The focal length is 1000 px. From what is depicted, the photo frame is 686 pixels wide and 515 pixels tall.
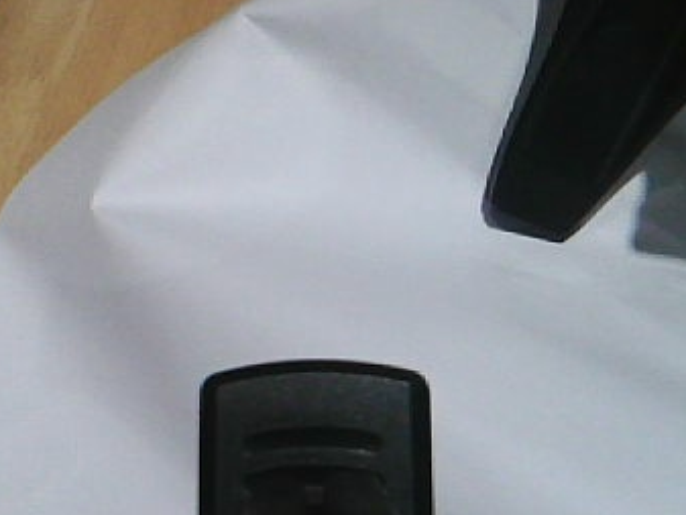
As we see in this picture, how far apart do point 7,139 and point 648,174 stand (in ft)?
0.617

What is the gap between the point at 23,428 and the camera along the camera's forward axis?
25.1 cm

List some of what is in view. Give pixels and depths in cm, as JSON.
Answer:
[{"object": "paper", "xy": [298, 198], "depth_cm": 28.3}]

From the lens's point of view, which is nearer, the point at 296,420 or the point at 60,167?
the point at 296,420

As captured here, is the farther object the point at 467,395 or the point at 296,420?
the point at 467,395

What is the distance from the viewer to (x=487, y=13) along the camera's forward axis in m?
0.310

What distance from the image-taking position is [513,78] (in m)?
0.295

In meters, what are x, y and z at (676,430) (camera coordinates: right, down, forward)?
(0.077, 0.040, 0.233)

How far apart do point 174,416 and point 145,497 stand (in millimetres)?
22

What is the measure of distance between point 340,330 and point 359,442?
0.405ft

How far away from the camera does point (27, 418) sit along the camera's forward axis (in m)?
0.252

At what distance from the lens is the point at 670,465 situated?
0.748 feet

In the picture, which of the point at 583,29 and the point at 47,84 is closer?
the point at 583,29

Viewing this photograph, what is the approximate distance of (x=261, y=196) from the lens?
0.933 feet

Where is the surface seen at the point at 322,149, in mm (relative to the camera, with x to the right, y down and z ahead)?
(-6, -31, 291)

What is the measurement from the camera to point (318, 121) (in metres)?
0.297

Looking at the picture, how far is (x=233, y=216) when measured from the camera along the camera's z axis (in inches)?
11.09

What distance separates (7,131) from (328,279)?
0.118m
